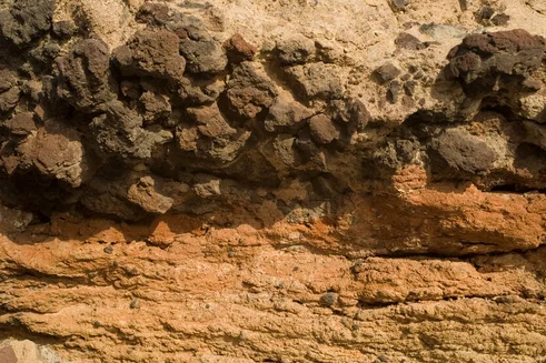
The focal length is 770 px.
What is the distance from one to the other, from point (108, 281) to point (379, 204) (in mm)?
1171

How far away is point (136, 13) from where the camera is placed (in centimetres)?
275

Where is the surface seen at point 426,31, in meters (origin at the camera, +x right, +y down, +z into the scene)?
(0.56, -0.54, 2.79)

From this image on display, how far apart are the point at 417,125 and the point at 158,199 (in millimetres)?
1027

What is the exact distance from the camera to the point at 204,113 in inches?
108

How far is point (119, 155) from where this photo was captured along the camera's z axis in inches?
110

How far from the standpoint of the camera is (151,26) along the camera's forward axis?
2.66 m

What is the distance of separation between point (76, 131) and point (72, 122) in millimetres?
35

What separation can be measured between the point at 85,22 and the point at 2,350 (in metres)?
1.34

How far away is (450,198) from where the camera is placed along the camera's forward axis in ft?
9.41

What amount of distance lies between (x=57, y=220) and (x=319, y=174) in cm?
109

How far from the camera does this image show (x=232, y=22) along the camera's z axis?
269 cm

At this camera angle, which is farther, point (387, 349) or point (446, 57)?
point (387, 349)

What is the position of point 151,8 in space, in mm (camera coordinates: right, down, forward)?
(-419, -600, 2672)

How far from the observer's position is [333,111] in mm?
2714

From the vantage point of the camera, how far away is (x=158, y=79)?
2.66 metres

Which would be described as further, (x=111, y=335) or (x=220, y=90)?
(x=111, y=335)

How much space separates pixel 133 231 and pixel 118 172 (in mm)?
317

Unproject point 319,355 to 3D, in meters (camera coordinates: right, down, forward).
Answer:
(0.19, 0.71, 3.15)

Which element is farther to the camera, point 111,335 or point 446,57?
point 111,335

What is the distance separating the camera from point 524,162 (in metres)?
2.82
